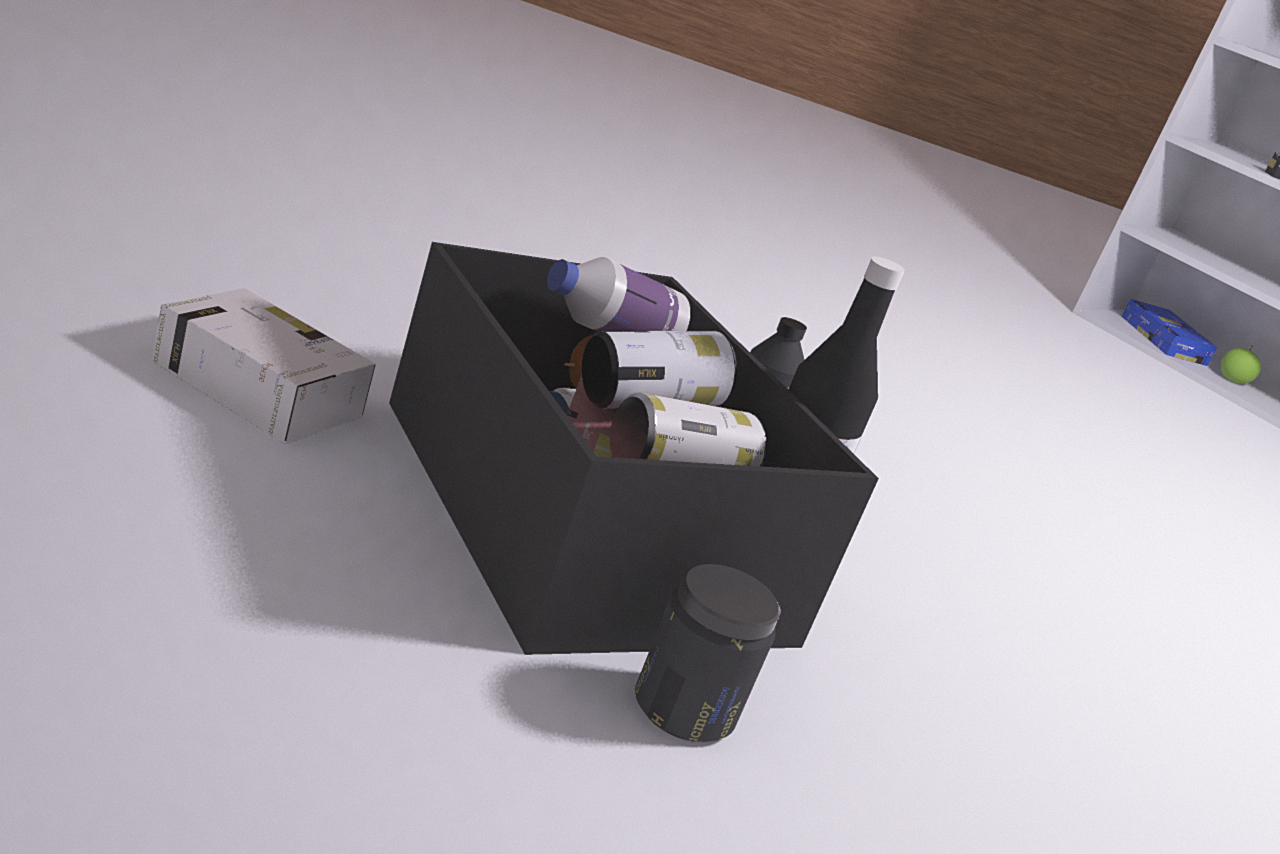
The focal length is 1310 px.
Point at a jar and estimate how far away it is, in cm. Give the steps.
Location: (707, 653)
Opposite edges: (675, 736), (741, 571)
Apparent size = sqrt((741 - 675)^2 + (736 - 571)^2) = 178 px
Real size: about 12.7 cm
Depth = focal length * real size / apparent size = 1310 * 12.7 / 178 = 93.5 cm
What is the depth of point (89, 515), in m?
0.957
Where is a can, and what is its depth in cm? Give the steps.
Location: (658, 366)
Opposite edges: (582, 370), (736, 370)
Apparent size = 736 - 582 = 154 px
Real size: about 13.3 cm
Depth = focal length * real size / apparent size = 1310 * 13.3 / 154 = 113.1 cm
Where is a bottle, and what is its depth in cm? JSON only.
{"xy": [617, 297], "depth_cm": 119.1}
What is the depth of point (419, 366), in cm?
120.0
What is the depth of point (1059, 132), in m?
3.678
